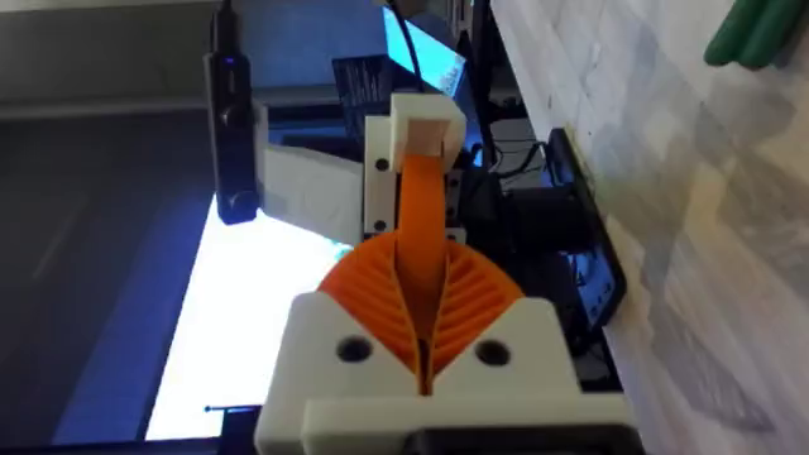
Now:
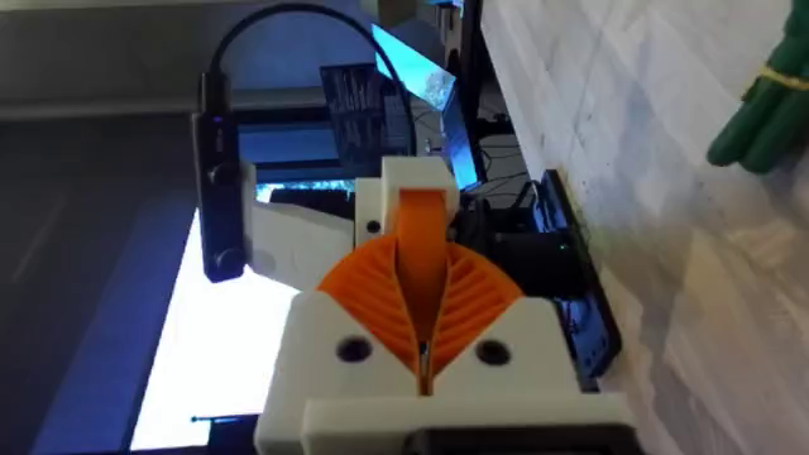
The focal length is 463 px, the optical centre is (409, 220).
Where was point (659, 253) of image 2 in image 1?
[662, 185]
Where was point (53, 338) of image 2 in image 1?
[73, 328]
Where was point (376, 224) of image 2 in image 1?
[384, 162]
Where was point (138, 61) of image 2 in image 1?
[156, 59]
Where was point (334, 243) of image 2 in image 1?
[344, 184]
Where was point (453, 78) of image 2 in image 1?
[463, 60]
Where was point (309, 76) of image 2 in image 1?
[322, 72]
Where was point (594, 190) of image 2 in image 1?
[600, 138]
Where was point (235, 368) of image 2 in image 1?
[249, 360]
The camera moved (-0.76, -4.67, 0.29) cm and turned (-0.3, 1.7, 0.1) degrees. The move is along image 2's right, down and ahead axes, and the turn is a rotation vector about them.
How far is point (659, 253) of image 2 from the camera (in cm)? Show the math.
Same point in image 1: (662, 185)
Lens distortion: small
With the camera's turn undone = (662, 185) rotated by (0.3, -1.7, -0.1) degrees = (644, 183)
Shift in y = 183 - 253 = -70 px
Pixels from centre = 183 - 220 = -37 px
Depth = (focal length * move down - pixels from centre * move ahead) / shift = (463 * (-4.67) - (-37) * 0.29) / (-70) = (-2162.21 - (-10.73)) / (-70) = -2151.48 / (-70) = 30.7 cm
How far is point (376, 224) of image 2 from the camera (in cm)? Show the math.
Same point in image 1: (384, 162)
Lens distortion: small
With the camera's turn undone = (384, 162) rotated by (0.3, -1.7, -0.1) degrees = (370, 159)
Shift in y = 159 - 224 = -65 px
Pixels from centre = 159 - 220 = -61 px
Depth = (focal length * move down - pixels from centre * move ahead) / shift = (463 * (-4.67) - (-61) * 0.29) / (-65) = (-2162.21 - (-17.69)) / (-65) = -2144.52 / (-65) = 33.0 cm
